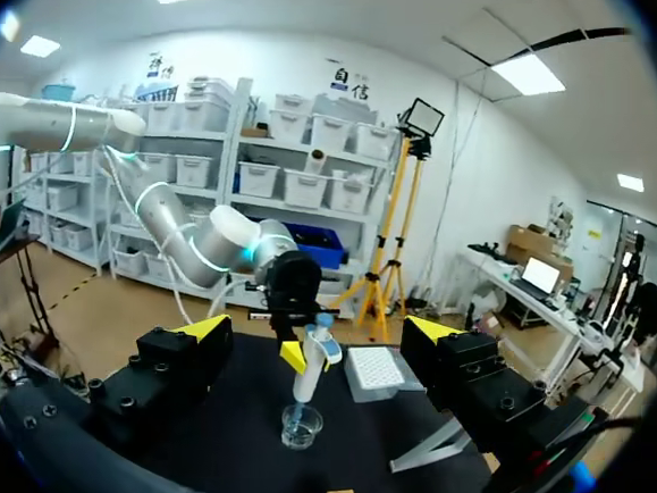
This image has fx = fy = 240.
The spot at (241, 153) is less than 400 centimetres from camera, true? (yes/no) Yes.
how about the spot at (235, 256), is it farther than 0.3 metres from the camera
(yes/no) Yes.
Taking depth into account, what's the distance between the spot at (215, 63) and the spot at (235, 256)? 231.3 centimetres.
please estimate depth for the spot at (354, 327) 198.9 centimetres.
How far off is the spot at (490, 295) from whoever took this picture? 228.8 centimetres.
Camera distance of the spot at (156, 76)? 150.9 centimetres.
